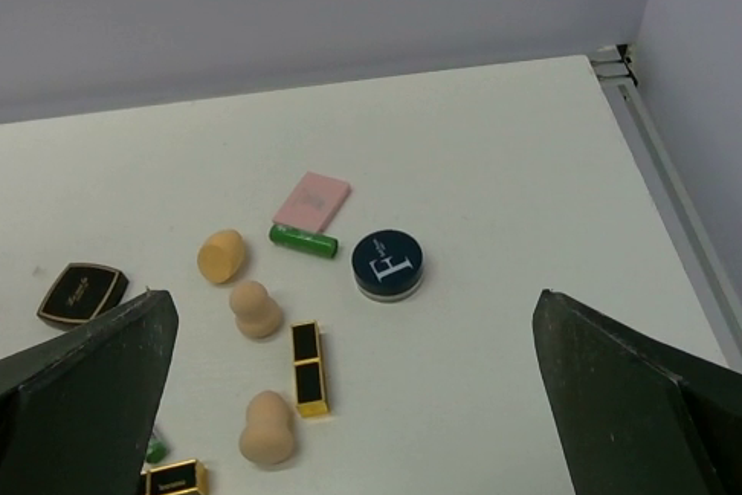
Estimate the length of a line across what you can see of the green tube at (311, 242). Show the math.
True size ~ 6.9 cm
Opposite edges: (269, 232), (336, 249)
Size in pixels = sqrt((336 - 269)**2 + (249 - 232)**2) = 69 px
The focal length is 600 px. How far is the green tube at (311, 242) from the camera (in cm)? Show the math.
Distance from the camera = focal length * true size / size in pixels = 600 * 6.9 / 69 = 60.0 cm
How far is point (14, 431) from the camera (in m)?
0.082
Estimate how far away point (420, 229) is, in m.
0.580
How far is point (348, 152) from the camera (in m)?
0.664
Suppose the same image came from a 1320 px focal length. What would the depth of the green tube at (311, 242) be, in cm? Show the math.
Distance from the camera = focal length * true size / size in pixels = 1320 * 6.9 / 69 = 132.0 cm
